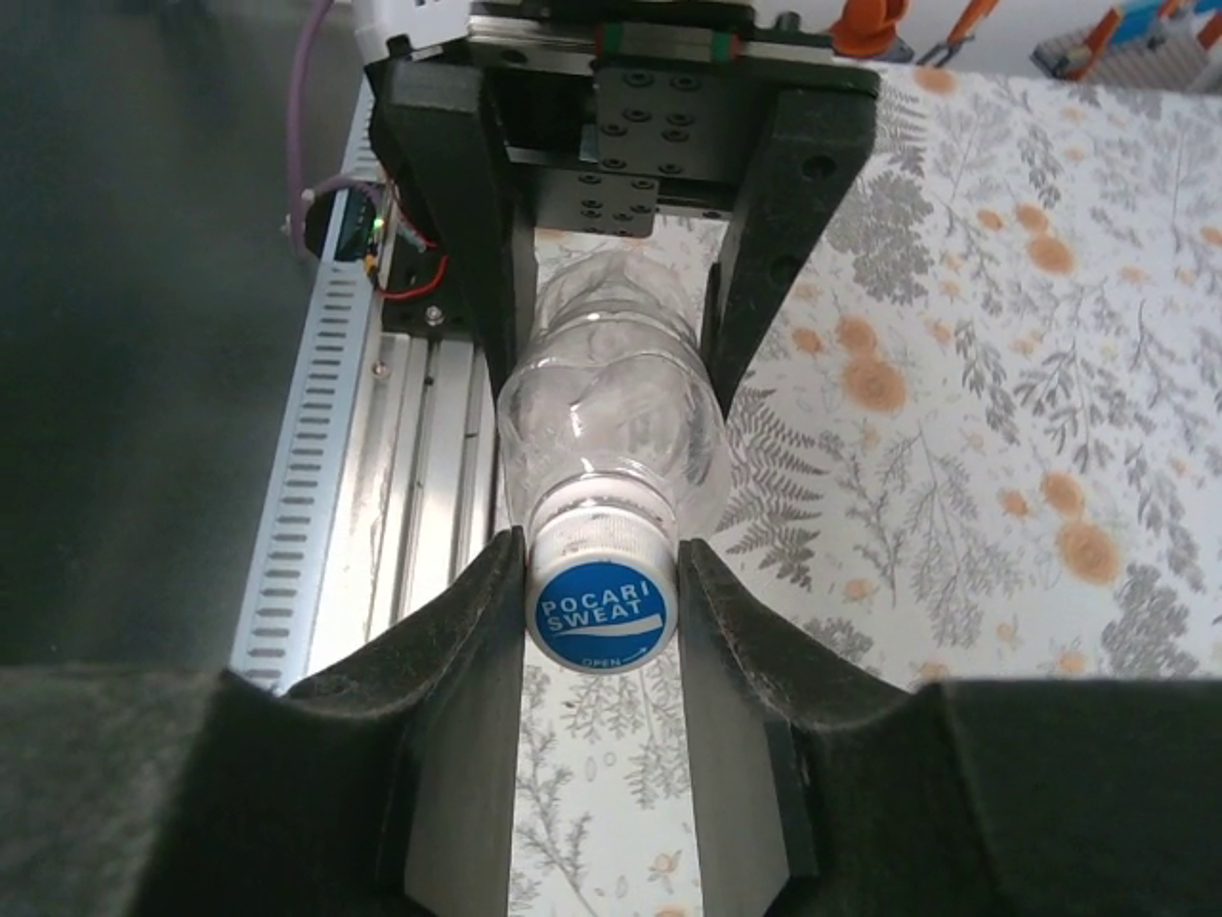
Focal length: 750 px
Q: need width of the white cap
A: 23 millimeters
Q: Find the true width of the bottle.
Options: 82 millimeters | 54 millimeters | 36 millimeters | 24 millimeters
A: 54 millimeters
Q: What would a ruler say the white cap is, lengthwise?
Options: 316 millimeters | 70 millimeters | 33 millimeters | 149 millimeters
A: 33 millimeters
